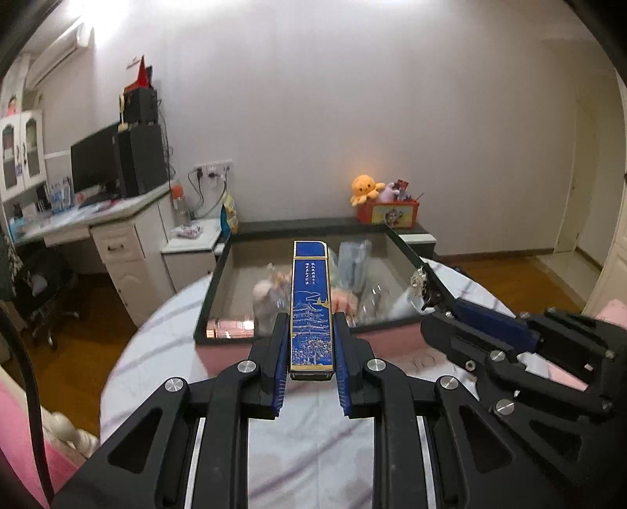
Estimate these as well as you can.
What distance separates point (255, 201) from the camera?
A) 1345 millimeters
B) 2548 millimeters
A) 1345 millimeters
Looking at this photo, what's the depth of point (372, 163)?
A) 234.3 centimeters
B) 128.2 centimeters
B) 128.2 centimeters
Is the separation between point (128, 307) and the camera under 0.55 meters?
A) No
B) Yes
A) No
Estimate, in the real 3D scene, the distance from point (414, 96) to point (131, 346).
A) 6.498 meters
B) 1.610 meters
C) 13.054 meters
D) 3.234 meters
B) 1.610 meters
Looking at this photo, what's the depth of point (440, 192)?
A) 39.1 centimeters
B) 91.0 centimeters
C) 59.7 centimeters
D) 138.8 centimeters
D) 138.8 centimeters
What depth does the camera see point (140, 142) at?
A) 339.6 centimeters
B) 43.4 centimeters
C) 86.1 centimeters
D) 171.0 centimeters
C) 86.1 centimeters
